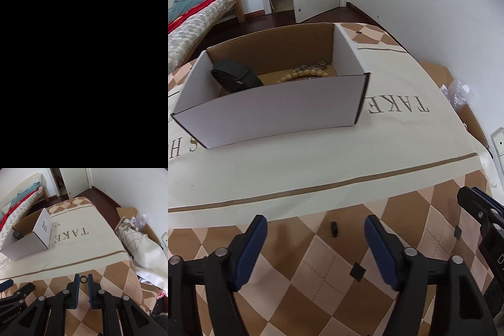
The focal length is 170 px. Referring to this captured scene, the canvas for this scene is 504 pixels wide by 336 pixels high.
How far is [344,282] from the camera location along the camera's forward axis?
0.426 feet

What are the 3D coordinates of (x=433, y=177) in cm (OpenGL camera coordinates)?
(11.1, -1.0, -17.4)

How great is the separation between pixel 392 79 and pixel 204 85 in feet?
0.84

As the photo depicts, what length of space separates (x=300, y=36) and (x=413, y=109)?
176 millimetres

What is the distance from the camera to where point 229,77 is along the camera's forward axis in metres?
0.15

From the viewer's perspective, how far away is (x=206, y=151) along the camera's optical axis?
0.16 m

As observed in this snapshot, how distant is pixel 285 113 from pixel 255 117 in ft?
0.09

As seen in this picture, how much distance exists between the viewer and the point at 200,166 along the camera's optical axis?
0.15 m

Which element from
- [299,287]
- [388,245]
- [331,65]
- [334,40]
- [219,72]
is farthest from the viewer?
[331,65]

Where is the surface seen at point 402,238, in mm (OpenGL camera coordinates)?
(66, -66, -148)

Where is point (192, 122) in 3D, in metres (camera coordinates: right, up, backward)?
(-0.132, 0.044, -0.116)

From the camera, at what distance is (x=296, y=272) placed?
12.9cm

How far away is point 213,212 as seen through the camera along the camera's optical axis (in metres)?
0.14

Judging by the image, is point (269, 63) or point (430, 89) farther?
point (430, 89)

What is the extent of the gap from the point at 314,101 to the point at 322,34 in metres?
0.12

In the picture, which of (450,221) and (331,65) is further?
(331,65)

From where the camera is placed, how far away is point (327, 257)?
0.450ft

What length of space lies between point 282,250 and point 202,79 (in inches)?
8.42

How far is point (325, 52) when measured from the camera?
20.4 centimetres

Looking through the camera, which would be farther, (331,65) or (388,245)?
(331,65)

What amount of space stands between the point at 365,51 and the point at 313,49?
4.25 inches

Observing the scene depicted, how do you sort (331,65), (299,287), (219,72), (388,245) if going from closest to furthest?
(388,245)
(299,287)
(219,72)
(331,65)

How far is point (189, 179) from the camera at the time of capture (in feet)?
0.48
